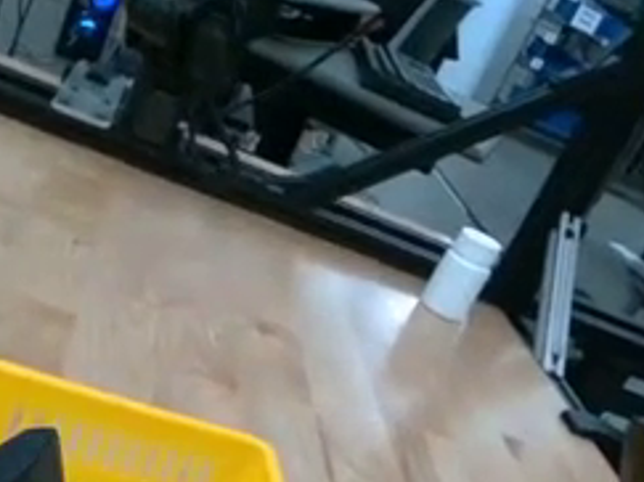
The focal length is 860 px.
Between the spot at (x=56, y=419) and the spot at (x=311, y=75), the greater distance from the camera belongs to the spot at (x=311, y=75).
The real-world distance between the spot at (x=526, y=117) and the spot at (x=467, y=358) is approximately 22.9 centimetres.
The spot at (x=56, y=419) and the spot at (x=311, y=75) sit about 96.5 centimetres from each other.
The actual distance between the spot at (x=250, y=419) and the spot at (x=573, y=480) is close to 23.3 centimetres.
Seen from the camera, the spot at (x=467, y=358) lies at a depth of 66.2 centimetres.
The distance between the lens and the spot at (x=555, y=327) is 74.9 centimetres.
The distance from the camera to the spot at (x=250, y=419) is 43.9 centimetres.
